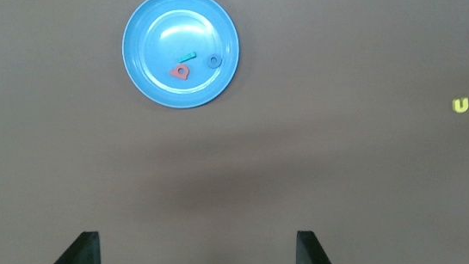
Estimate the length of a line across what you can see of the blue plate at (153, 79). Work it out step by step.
Real span ≈ 20.2 cm
Edges: (121, 49), (239, 49)
Span in the image = 239 − 121 = 118 px
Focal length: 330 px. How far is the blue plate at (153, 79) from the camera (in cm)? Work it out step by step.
Depth = focal length × real span / span in the image = 330 × 20.2 / 118 = 56.5 cm
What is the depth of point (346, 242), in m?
0.644
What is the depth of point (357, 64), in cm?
58.9
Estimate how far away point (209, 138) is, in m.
0.613
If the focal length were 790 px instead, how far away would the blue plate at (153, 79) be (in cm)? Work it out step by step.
Depth = focal length × real span / span in the image = 790 × 20.2 / 118 = 135.2 cm
